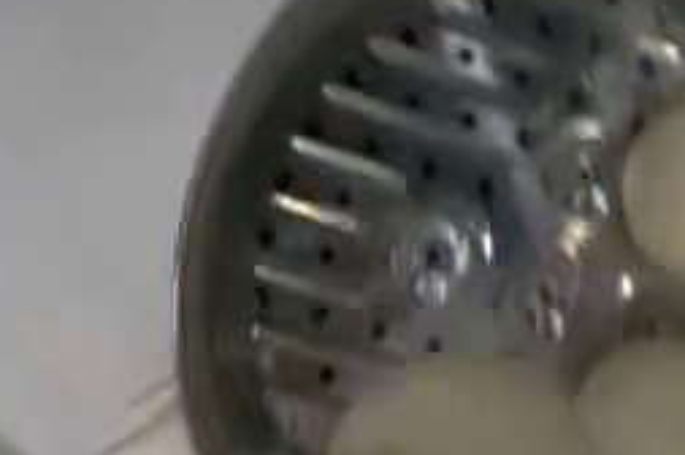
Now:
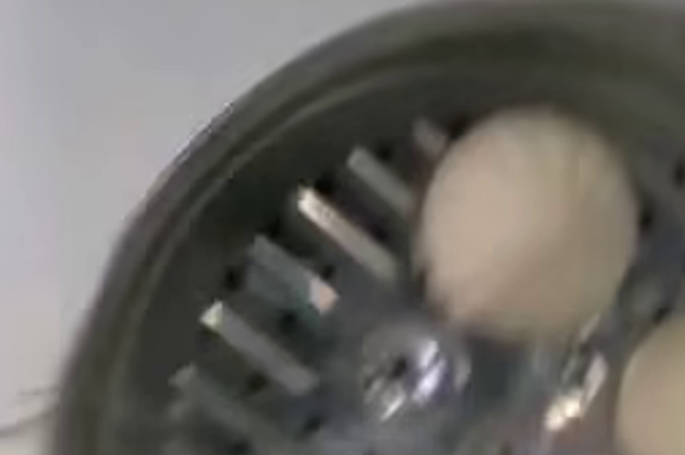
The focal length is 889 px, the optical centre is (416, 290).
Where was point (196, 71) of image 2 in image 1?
[144, 71]
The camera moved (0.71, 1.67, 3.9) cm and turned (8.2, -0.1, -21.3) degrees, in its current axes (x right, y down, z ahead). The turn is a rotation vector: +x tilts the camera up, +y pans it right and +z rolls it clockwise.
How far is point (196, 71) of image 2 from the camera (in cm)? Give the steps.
Same point in image 1: (144, 71)
Lens distortion: small
With the camera's turn undone = (144, 71) rotated by (-8.2, 0.1, 21.3) degrees = (226, 119)
Shift in y = 119 - 71 = 48 px
Pixels from centre = 119 - 290 = -171 px
Depth = (focal length * move down - pixels from centre * move ahead) / shift = (889 * 1.67 - (-171) * 3.9) / 48 = (1484.63 - (-666.9)) / 48 = 2151.53 / 48 = 44.8 cm
